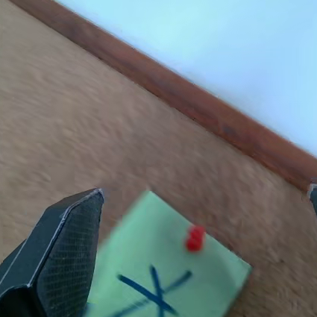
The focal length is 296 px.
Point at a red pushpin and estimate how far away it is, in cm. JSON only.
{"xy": [194, 236], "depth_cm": 12.2}
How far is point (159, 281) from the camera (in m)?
0.115
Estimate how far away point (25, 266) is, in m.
0.061
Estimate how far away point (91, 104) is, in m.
0.151
